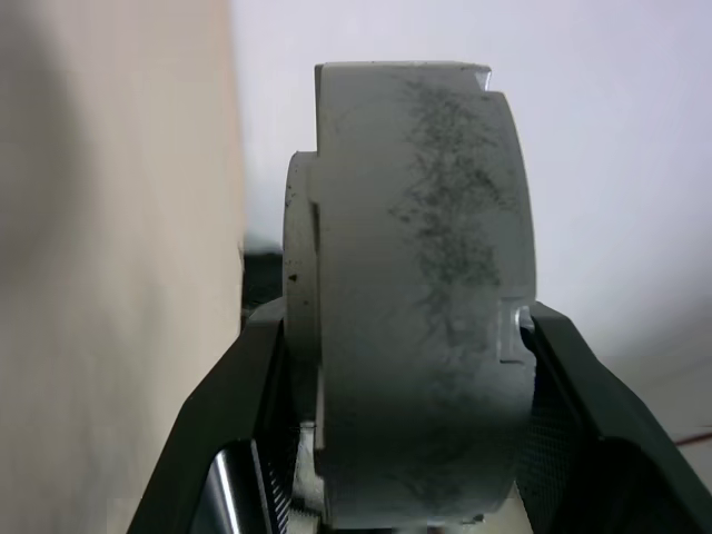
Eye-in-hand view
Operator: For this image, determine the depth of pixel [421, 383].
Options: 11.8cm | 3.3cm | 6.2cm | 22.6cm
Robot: 6.2cm
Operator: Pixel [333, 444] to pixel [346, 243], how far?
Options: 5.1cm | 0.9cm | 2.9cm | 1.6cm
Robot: 2.9cm
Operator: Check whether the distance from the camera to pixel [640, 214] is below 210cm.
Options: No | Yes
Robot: Yes
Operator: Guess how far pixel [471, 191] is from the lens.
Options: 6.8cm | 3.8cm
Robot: 6.8cm
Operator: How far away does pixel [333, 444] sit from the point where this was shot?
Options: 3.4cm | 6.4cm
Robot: 6.4cm
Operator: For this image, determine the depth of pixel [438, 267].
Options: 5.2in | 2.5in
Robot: 2.5in
